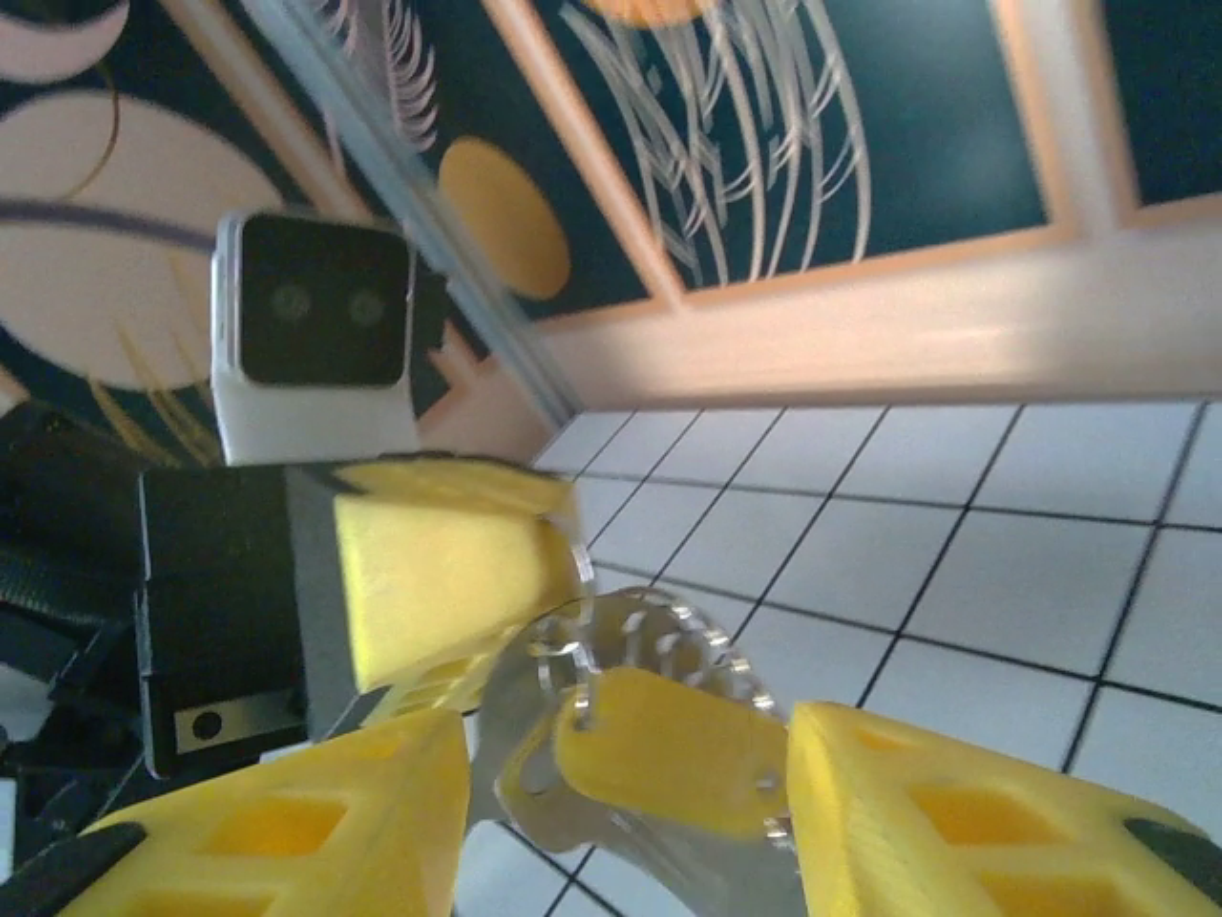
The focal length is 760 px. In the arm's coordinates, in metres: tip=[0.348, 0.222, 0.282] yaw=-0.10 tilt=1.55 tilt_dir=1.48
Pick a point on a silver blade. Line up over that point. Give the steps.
Silver blade: at (520, 807)
Going straight down, the gripper lands at: (719, 860)
Offset right in the picture ≈ -0.024 m
Offset up in the picture ≈ 0.009 m
Picture right, in the arm's axes = (cos(yaw), sin(yaw)) = (cos(-0.10), sin(-0.10)) = (0.995, -0.100)
Picture up, in the arm's axes = (-sin(yaw), cos(yaw)) = (0.100, 0.995)
Move = offset right · picture right + offset up · picture up = -0.024 · (0.995, -0.100) + 0.009 · (0.100, 0.995) = (-0.023, 0.011) m
New position = tip + move = (0.348, 0.222) + (-0.023, 0.011) = (0.325, 0.233) m
Length of the move = √((-0.023)² + 0.011²) = 0.025 m
Lined up before the move (within 0.02 m)? 0.025 ≥ 0.02, so no
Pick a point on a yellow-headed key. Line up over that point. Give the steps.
Yellow-headed key: at (674, 749)
Going straight down, the gripper lands at: (719, 860)
Offset right in the picture ≈ 0.000 m
Offset up in the picture ≈ 0.011 m
Picture right, in the arm's axes = (cos(yaw), sin(yaw)) = (cos(-0.10), sin(-0.10)) = (0.995, -0.100)
Picture up, in the arm's axes = (-sin(yaw), cos(yaw)) = (0.100, 0.995)
Move = offset right · picture right + offset up · picture up = 0.000 · (0.995, -0.100) + 0.011 · (0.100, 0.995) = (0.001, 0.011) m
New position = tip + move = (0.348, 0.222) + (0.001, 0.011) = (0.349, 0.233) m
Length of the move = √(0.001² + 0.011²) = 0.011 m
Lined up before the move (within 0.02 m)? 0.011 < 0.02, so yes
